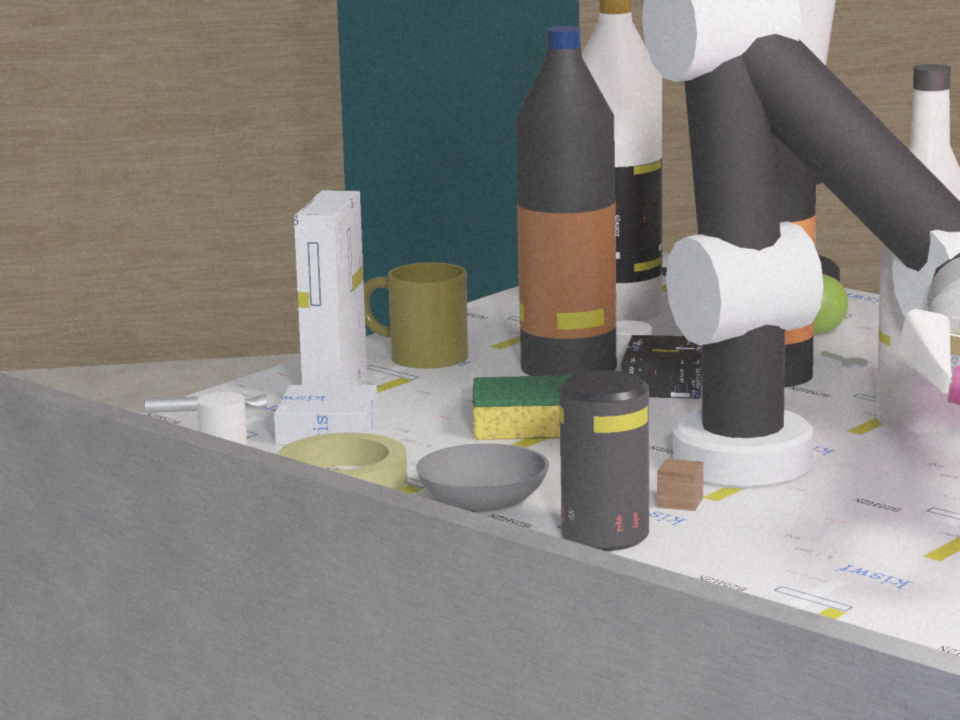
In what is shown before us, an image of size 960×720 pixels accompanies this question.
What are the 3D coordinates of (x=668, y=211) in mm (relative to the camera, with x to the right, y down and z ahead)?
(415, -327, 5475)

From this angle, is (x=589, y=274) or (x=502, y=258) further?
(x=502, y=258)

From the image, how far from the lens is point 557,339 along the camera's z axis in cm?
222.5

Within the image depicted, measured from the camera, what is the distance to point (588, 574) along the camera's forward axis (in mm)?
1375

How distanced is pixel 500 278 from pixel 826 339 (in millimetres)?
1574

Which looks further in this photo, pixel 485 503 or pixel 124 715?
pixel 485 503

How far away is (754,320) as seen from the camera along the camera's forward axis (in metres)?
1.93

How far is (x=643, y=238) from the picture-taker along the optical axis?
238.7 centimetres

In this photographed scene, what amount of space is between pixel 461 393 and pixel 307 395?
0.512ft

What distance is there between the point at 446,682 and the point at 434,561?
0.08 meters

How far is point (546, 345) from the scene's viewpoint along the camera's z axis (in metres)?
2.23

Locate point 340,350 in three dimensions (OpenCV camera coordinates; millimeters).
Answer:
(-122, -8, 2177)

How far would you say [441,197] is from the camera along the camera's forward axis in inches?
154.53

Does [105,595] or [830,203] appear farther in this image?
[830,203]

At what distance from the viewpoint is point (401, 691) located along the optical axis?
150.3 centimetres

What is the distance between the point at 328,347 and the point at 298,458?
7.62 inches

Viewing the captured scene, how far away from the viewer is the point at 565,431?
5.998 ft
